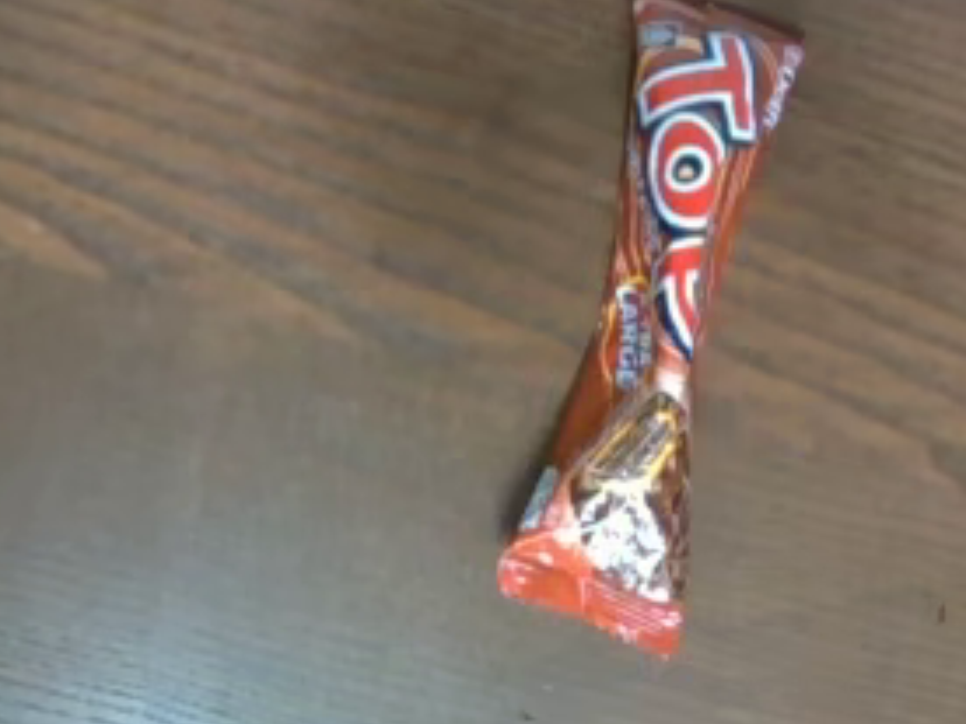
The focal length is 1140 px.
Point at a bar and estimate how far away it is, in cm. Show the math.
Pixel: (652, 334)
Edges: (584, 618), (729, 9)
Size in the image = sqrt((729 - 584)^2 + (618 - 9)^2) = 626 px
True size: about 17.4 cm
Distance from the camera = focal length * true size / size in the image = 1140 * 17.4 / 626 = 31.7 cm
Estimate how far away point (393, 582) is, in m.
0.33
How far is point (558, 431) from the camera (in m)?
0.32
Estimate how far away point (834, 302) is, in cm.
32.9
